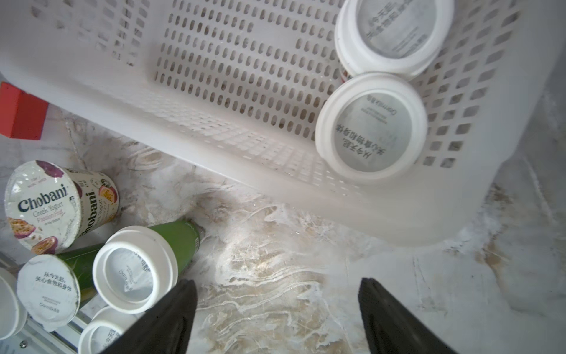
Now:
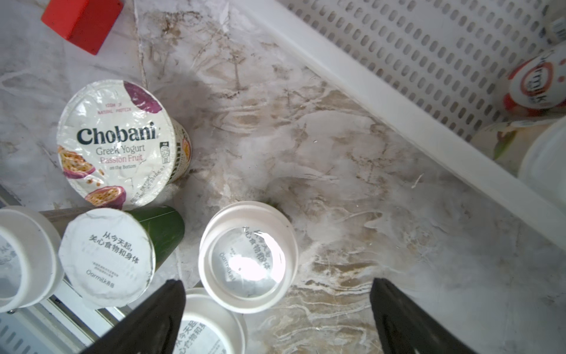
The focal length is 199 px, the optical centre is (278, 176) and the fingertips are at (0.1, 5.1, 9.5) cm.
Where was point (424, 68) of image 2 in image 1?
[274, 75]
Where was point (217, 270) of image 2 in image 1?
[116, 285]
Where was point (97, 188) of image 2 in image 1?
[39, 241]
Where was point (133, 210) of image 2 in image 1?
[63, 251]
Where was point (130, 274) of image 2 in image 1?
[67, 300]
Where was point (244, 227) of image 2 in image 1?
[119, 248]
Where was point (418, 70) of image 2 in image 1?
[270, 78]
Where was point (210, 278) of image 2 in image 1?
[107, 292]
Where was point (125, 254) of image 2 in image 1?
[62, 286]
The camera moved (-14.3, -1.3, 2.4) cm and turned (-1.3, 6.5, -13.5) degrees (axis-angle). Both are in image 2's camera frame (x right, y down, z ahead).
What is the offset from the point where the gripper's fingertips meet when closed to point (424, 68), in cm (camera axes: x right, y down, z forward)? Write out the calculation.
In image 1: (274, 75)
Lens distortion: small
Corrected for the turn = (274, 75) rotated by (1.3, -6.5, 13.5) degrees = (276, 68)
Disparity in x = 276 - 424 = -148 px
Pixels from centre = 276 - 278 = -2 px
Depth = (focal length * move right - pixels from centre * move ahead) / disparity = (199 * (-14.3) - (-2) * 2.4) / (-148) = (-2845.7 - (-4.8)) / (-148) = -2840.9 / (-148) = 19.2 cm
Right of the camera: about 14.1 cm
Down from the camera: about -9.7 cm
From the fingertips = (right, down, depth) - fingertips = (14.1, -9.7, 19.2) - (0.1, 5.1, 9.5) = (14.0, -14.8, 9.7) cm
Between the fingers? no
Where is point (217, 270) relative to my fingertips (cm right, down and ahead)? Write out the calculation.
In image 1: (116, 285)
Lens distortion: small
Corrected for the turn = (116, 285) rotated by (1.3, -6.5, 13.5) degrees = (53, 244)
Disparity in x = 53 - 217 = -164 px
Pixels from centre = 53 - 278 = -225 px
Depth = (focal length * move right - pixels from centre * move ahead) / disparity = (199 * (-14.3) - (-225) * 2.4) / (-164) = (-2845.7 - (-540)) / (-164) = -2305.7 / (-164) = 14.1 cm
Right of the camera: about -4.4 cm
Down from the camera: about 6.3 cm
From the fingertips = (right, down, depth) - fingertips = (-4.4, 6.3, 14.1) - (0.1, 5.1, 9.5) = (-4.5, 1.2, 4.6) cm
Between the fingers? no
